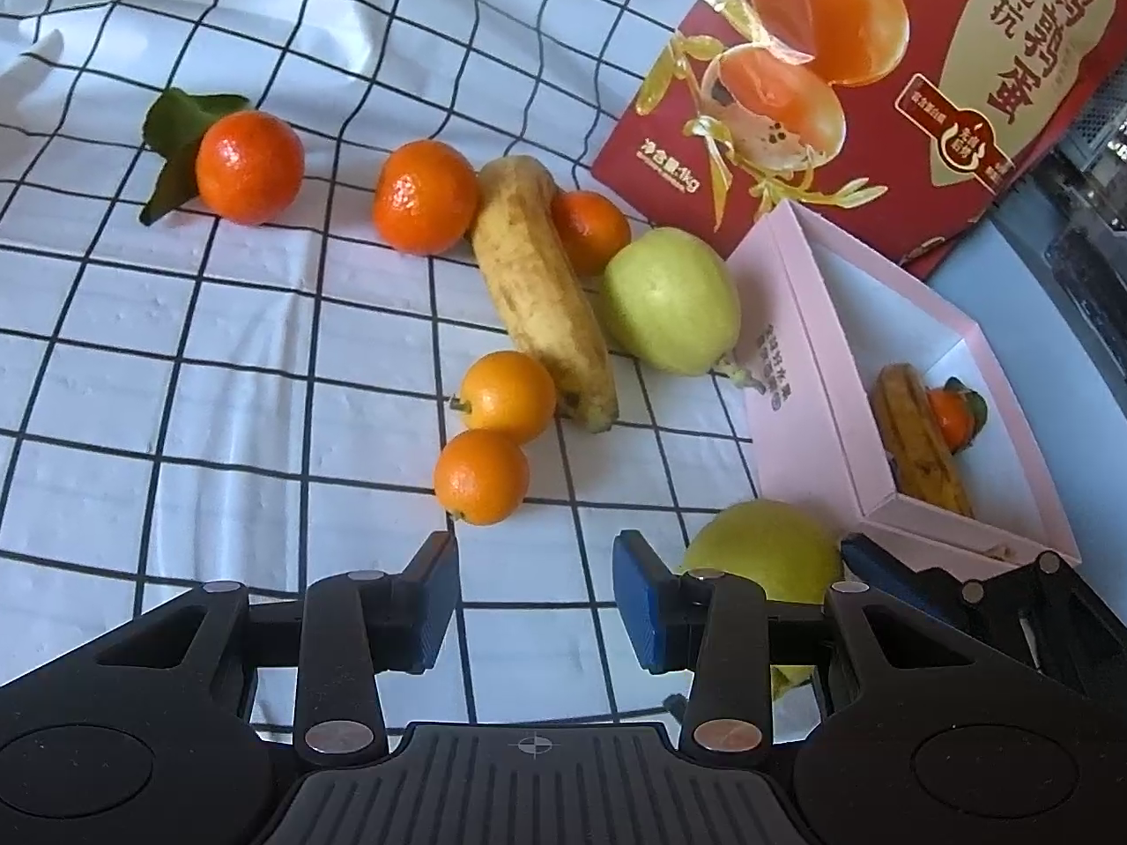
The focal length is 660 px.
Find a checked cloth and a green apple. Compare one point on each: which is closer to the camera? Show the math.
Checked cloth: at (47, 352), depth ≈ 17.6 cm
Green apple: at (670, 300), depth ≈ 26.4 cm
Depths: 17.6 < 26.4
Answer: checked cloth
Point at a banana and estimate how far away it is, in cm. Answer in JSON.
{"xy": [544, 290], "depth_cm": 24.8}
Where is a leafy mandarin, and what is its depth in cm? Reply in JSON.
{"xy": [249, 166], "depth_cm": 22.3}
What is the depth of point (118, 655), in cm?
6.6
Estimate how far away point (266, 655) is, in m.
0.083
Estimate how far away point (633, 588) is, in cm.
11.8
